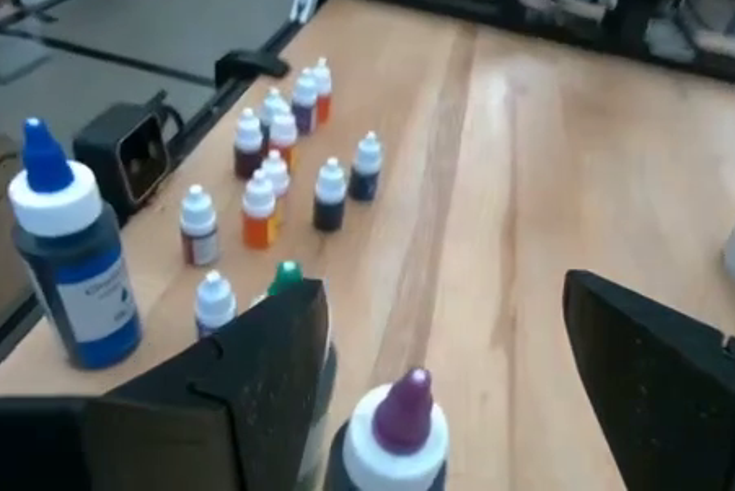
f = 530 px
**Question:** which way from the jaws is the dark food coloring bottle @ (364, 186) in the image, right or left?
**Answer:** left

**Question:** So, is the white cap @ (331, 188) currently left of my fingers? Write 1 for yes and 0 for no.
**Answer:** 1

